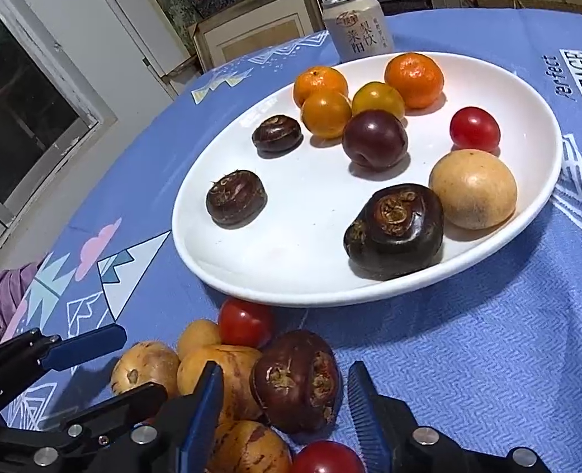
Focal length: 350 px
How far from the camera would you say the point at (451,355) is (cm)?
12.8 cm.
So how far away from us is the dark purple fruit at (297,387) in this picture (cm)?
11.3 cm.
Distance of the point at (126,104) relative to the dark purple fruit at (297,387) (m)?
1.515 m.
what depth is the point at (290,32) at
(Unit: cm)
119.2 cm.
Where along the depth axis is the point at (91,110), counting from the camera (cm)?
122.2 cm.
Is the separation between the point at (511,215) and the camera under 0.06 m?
Nope.
